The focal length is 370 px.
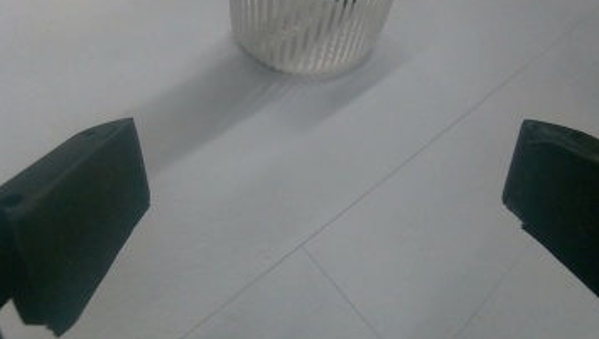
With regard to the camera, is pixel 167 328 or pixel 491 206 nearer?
pixel 167 328

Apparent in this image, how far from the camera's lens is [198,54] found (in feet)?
0.904

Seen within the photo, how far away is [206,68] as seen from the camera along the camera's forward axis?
271mm

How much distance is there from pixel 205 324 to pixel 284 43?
7.09 inches

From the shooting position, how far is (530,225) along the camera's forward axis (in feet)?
0.265

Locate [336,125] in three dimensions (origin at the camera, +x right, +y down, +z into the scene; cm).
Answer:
(2.7, -3.1, 26.2)

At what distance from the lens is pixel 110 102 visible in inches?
9.54

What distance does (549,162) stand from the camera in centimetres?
7.4

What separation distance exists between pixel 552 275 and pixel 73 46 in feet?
1.176

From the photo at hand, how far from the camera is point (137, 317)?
18.0cm

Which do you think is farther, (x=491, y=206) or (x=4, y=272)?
(x=491, y=206)

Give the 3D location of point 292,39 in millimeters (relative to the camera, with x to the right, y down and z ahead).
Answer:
(-4, -87, 245)

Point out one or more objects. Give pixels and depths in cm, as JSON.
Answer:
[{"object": "basket", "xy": [316, 16], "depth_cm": 22.4}]

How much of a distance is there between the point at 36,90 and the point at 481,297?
0.307m

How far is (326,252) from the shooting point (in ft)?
0.698

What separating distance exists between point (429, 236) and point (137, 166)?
19.2 cm

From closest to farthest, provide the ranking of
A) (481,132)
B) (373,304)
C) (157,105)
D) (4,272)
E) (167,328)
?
(4,272), (167,328), (373,304), (157,105), (481,132)

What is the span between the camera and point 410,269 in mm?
216
